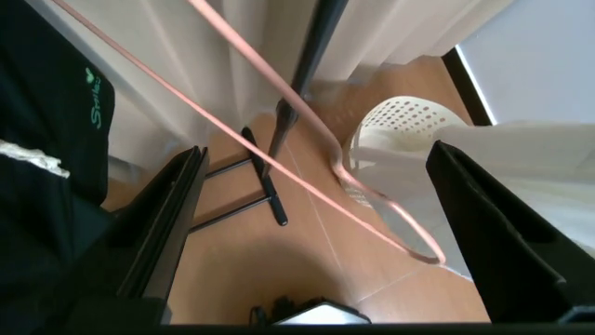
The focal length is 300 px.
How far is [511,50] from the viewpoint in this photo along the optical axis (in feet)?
3.609

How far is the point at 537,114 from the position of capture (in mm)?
1107

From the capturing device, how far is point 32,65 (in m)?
0.356

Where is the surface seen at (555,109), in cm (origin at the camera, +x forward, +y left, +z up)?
(104.2, -90.7, 20.9)

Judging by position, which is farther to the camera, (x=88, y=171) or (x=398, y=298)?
(x=398, y=298)

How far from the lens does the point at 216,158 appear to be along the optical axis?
1.185 m

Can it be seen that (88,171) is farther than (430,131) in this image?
No

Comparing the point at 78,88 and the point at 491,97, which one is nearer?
the point at 78,88

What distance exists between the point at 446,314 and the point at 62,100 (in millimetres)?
1377

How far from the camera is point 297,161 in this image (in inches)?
48.32

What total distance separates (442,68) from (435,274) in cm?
91.6

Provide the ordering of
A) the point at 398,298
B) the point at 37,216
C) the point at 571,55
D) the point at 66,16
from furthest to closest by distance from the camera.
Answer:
the point at 398,298 → the point at 571,55 → the point at 66,16 → the point at 37,216

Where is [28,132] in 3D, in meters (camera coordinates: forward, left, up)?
(0.325, 0.285, 0.040)

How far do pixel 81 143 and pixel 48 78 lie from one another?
10.1 cm

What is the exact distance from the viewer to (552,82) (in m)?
1.019

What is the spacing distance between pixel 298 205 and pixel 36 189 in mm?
940

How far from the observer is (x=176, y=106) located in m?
0.800

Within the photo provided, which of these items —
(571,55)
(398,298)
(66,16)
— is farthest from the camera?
(398,298)

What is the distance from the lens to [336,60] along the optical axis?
959mm

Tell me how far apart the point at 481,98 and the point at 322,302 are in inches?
42.32

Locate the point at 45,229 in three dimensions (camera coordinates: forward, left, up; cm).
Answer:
(31.9, 26.3, -6.3)

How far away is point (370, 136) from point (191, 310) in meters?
0.945

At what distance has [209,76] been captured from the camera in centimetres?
78.0
